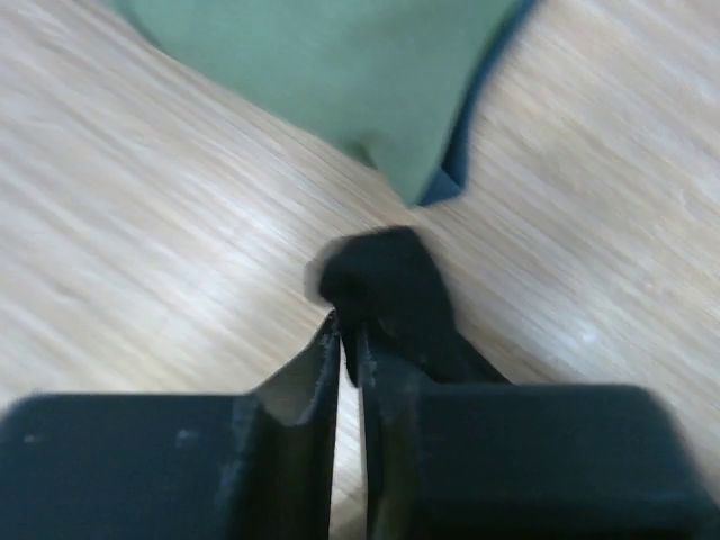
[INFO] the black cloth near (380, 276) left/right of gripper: Right.
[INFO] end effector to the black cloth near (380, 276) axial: 2.9 centimetres.
